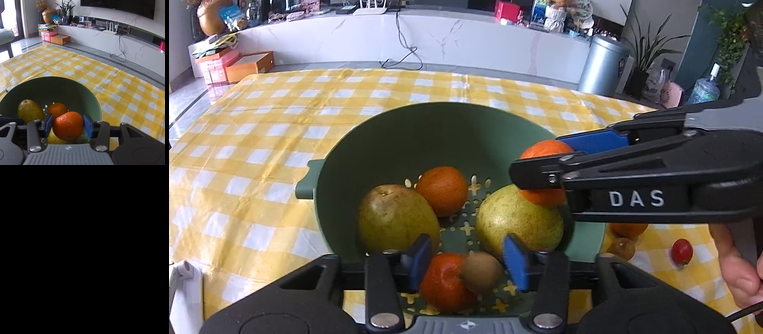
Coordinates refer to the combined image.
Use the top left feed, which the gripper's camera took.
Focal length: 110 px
From where the picture was taken, pixel x=153, y=22 is about 4 ft away.
The distance between the lens and pixel x=11, y=45 is 6 ft.
The estimated distance from pixel x=114, y=53 to the orange @ x=68, y=125 is 5 ft.
The scene depth at pixel x=128, y=60 is 5 ft.
